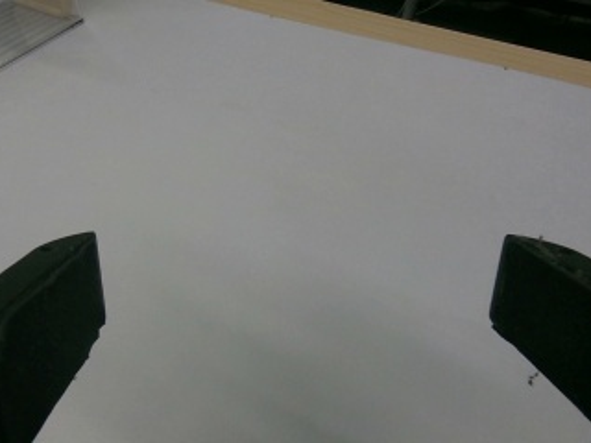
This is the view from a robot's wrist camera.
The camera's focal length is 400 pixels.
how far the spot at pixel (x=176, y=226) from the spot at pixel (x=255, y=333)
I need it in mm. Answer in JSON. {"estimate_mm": 75}
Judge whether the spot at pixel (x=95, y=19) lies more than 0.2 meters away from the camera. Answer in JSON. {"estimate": true}
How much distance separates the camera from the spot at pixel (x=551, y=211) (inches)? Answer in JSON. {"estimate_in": 9.4}
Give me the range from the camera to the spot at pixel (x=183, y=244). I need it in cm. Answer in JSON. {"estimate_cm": 20.7}
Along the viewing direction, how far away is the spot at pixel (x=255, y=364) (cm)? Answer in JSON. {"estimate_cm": 17.2}
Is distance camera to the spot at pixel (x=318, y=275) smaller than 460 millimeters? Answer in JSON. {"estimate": true}
